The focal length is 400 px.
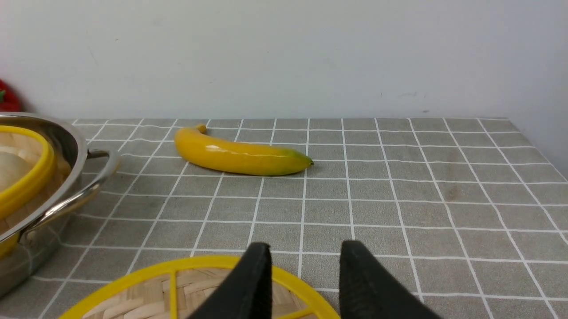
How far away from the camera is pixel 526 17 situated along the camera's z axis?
1.665ft

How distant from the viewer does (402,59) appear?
54.4cm

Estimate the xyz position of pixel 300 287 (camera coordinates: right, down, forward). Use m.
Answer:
(0.006, 0.093, 0.309)

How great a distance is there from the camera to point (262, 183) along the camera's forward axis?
17.67 inches

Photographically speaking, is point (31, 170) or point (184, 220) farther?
point (184, 220)

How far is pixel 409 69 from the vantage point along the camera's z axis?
55.2cm

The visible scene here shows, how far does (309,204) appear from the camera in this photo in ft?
1.364

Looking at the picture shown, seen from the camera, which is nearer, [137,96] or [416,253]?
[416,253]

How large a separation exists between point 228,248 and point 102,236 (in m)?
0.122

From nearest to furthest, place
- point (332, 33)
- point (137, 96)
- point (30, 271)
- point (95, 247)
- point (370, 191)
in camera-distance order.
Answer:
point (30, 271) < point (95, 247) < point (370, 191) < point (332, 33) < point (137, 96)

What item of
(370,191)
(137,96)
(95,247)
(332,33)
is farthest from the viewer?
(137,96)

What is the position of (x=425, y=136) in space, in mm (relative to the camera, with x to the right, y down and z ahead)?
(177, -41, 538)

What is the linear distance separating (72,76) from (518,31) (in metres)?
0.605

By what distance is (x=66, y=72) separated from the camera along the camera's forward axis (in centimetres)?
57.0

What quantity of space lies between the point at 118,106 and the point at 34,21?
0.483ft

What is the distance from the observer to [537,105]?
1.887 ft

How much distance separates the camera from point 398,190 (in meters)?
0.434

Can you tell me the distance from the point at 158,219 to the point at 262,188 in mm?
112

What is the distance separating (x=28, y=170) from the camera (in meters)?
0.353

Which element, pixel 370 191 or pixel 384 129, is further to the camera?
pixel 384 129

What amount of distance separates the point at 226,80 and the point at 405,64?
0.249m

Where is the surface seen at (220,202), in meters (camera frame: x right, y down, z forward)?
(-0.075, 0.038, 0.421)

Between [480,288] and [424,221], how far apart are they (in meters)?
0.085
